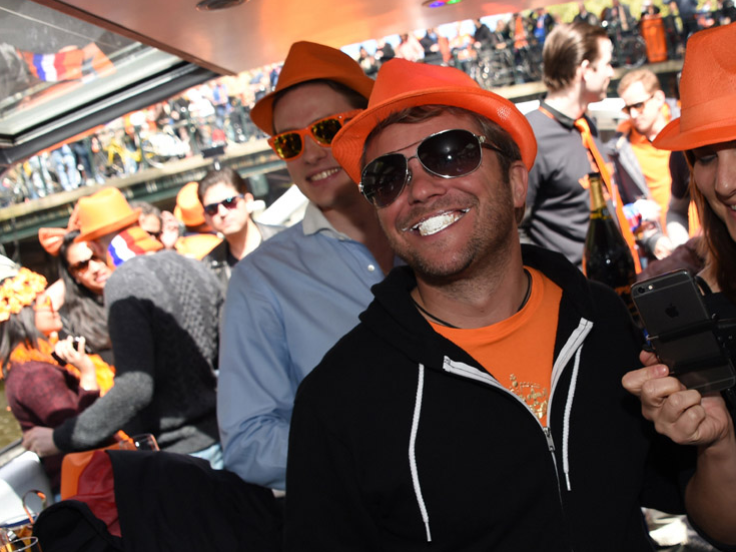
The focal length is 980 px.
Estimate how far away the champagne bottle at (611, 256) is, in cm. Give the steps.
Endpoints: (590, 196), (639, 321)
Physical size: about 32.3 cm
Apparent size = sqrt((639 - 590)^2 + (321 - 196)^2) = 134 px
Depth = focal length * physical size / apparent size = 980 * 32.3 / 134 = 236.2 cm
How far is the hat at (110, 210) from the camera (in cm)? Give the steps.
Endpoints: (79, 237), (138, 212)
Physical size: about 22.9 cm
Apparent size = sqrt((138 - 79)^2 + (237 - 212)^2) = 64 px
Depth = focal length * physical size / apparent size = 980 * 22.9 / 64 = 350.7 cm
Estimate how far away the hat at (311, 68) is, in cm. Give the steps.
Endpoints: (250, 116), (372, 79)
Physical size: about 22.8 cm
Apparent size = sqrt((372 - 250)^2 + (116 - 79)^2) = 127 px
Depth = focal length * physical size / apparent size = 980 * 22.8 / 127 = 175.9 cm
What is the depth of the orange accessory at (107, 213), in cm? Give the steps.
Endpoints: (79, 236), (138, 212)
Physical size: about 22.8 cm
Apparent size = sqrt((138 - 79)^2 + (236 - 212)^2) = 64 px
Depth = focal length * physical size / apparent size = 980 * 22.8 / 64 = 349.1 cm
